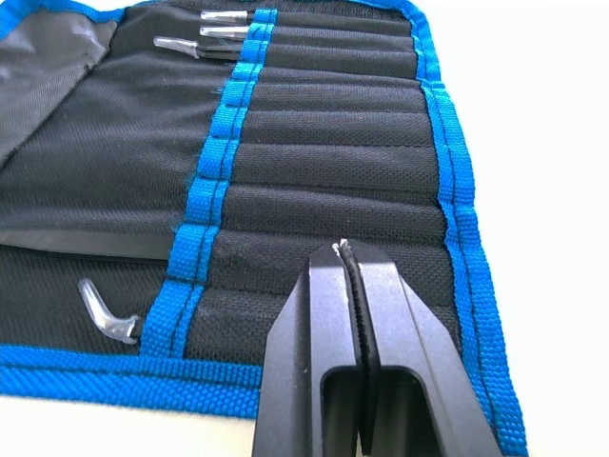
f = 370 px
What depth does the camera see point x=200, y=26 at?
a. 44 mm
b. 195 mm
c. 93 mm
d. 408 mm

b

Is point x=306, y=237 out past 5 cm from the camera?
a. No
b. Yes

b

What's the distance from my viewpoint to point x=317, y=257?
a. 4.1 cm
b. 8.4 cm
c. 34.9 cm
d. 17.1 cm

b

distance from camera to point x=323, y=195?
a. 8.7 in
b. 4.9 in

b

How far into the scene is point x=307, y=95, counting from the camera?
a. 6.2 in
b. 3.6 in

a

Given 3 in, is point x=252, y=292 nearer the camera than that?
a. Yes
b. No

b

